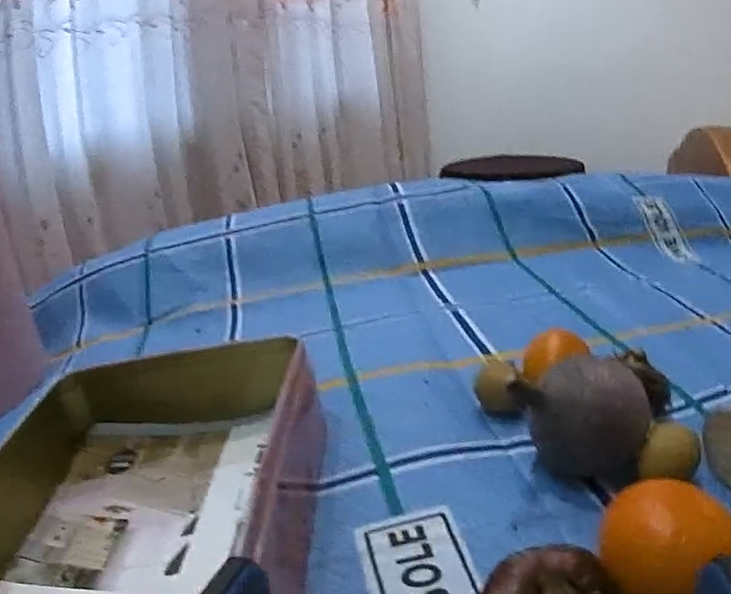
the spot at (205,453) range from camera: 25.2 cm
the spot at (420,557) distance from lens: 17.1 cm
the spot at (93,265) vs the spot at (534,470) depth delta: 28.4 cm
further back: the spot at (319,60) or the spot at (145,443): the spot at (319,60)
